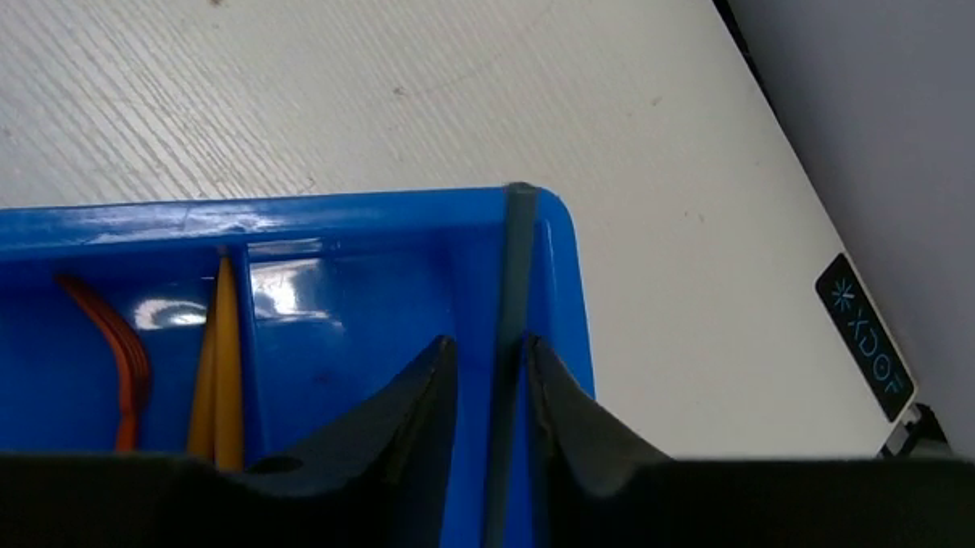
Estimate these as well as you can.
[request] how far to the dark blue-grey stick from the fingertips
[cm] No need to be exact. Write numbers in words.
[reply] five centimetres
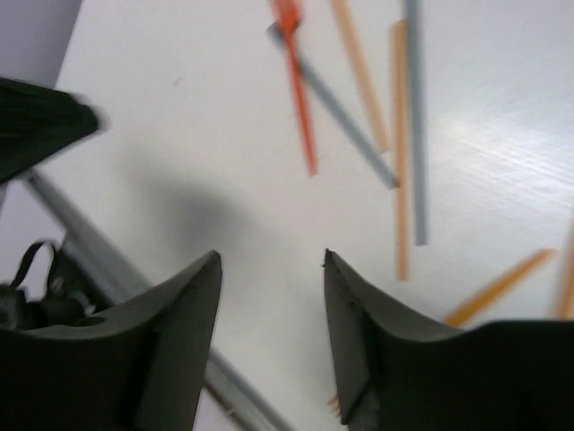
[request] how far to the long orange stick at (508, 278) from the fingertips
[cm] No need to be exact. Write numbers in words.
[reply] sixteen centimetres
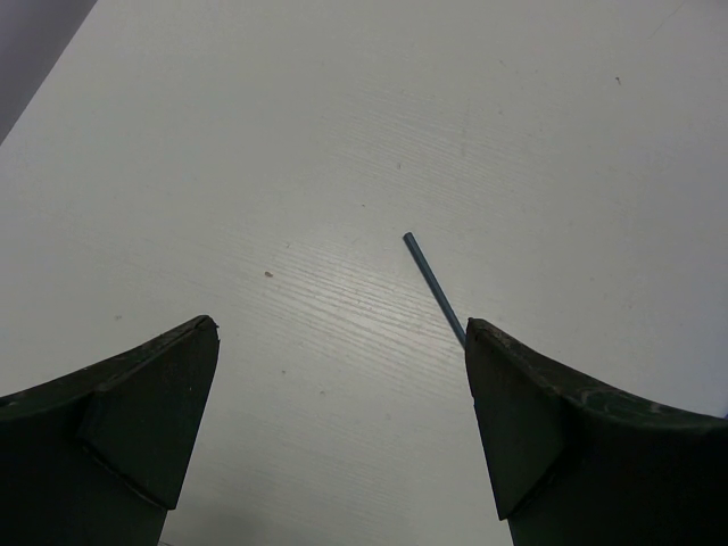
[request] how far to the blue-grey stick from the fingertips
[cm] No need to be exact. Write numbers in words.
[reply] twenty-five centimetres
